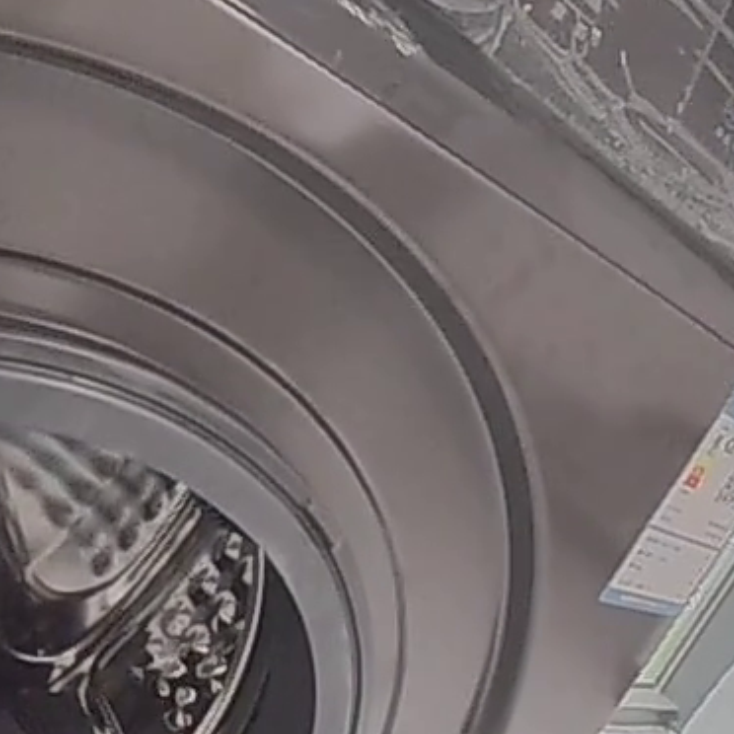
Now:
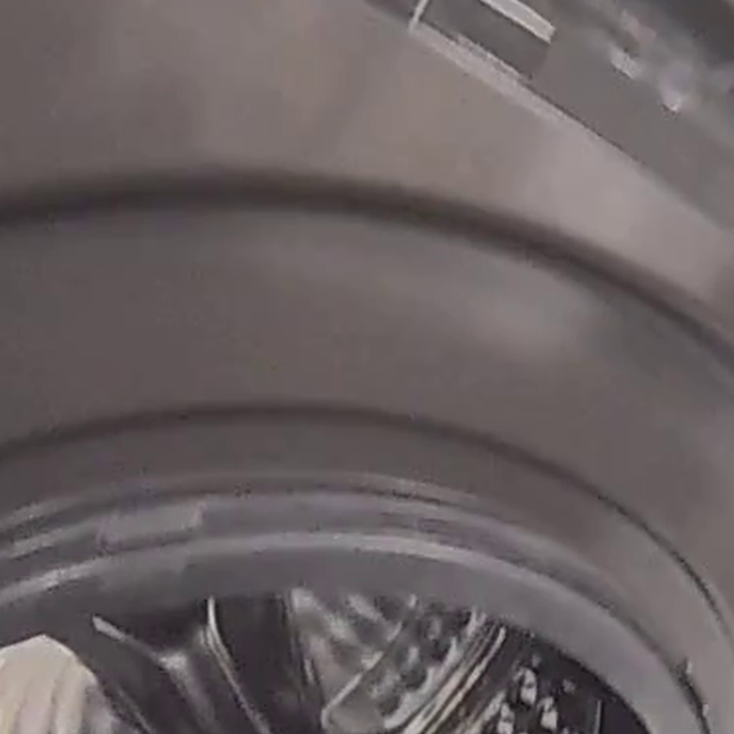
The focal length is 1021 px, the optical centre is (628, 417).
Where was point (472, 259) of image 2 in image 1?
[70, 91]
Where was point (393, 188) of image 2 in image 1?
out of view
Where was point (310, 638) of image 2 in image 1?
[15, 495]
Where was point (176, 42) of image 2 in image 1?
out of view
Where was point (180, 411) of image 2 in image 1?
out of view
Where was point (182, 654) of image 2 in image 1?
out of view
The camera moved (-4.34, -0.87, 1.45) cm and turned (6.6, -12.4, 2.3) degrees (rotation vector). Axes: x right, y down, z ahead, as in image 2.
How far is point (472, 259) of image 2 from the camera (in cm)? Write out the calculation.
In image 1: (70, 91)
Lens distortion: too large to triangulate
Estimated depth ≈ 21.1 cm
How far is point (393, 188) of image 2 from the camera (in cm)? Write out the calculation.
In image 1: out of view, so can't triangulate
Estimated depth ≈ 19.3 cm
